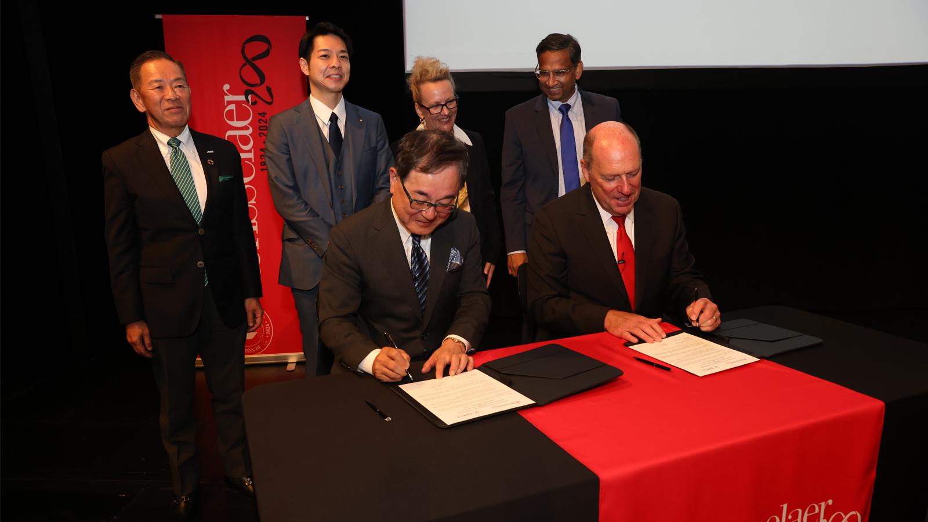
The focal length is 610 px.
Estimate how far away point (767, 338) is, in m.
1.911
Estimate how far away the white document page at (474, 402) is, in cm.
151.1
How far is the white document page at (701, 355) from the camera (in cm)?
180.3
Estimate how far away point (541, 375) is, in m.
1.639
